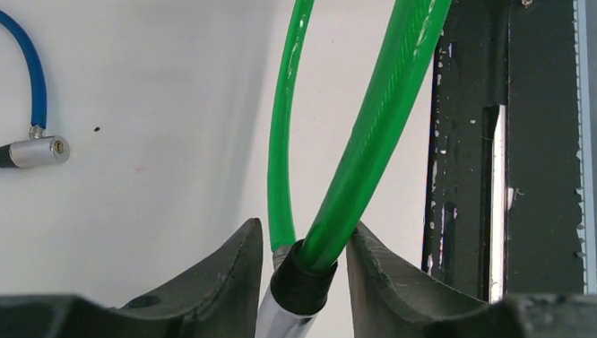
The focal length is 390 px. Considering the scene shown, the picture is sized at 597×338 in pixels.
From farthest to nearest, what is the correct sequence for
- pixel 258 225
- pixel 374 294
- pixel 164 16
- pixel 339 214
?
pixel 164 16 > pixel 258 225 > pixel 339 214 > pixel 374 294

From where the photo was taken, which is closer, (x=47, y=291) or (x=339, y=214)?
(x=339, y=214)

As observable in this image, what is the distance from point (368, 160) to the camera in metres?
0.104

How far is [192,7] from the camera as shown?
39.8 centimetres

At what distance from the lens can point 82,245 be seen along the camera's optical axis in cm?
34.3

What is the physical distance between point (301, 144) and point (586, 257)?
0.248 m

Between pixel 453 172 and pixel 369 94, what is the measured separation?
251mm

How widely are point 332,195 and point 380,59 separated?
0.131 feet

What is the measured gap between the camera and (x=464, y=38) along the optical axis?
0.356 metres

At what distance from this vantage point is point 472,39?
35.4 cm

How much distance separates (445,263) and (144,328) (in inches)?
11.81

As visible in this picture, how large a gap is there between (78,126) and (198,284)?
0.353 metres

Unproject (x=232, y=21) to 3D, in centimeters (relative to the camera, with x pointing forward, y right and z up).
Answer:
(38.9, -6.5, 14.7)

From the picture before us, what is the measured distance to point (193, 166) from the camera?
1.156ft

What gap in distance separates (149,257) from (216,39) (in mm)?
216

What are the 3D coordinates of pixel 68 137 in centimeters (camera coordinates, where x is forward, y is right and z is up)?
(37.3, -22.0, 3.0)

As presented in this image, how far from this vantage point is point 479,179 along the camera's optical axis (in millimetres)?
320

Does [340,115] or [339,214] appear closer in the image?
[339,214]

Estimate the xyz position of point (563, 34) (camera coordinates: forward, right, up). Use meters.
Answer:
(0.345, 0.241, 0.122)

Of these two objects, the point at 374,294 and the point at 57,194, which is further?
the point at 57,194

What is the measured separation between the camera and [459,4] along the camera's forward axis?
14.40 inches

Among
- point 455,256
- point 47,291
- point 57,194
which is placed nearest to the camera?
point 455,256

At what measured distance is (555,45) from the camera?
34.3 cm
